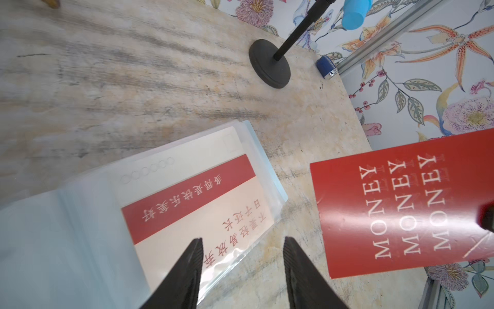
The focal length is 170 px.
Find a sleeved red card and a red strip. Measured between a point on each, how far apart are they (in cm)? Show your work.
Sleeved red card: pixel (402, 200), depth ≈ 13.1 cm
Red strip: pixel (235, 172), depth ≈ 21.3 cm
Difference across the image ≈ 13.1 cm
Depth difference = 21.3 − 13.1 = 8.2 cm
Total distance = √(difference across the image² + depth difference²) = √(13.1² + 8.2²) = 15.5 cm
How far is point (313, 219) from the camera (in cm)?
31.4
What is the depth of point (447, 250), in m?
0.127
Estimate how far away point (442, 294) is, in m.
0.512
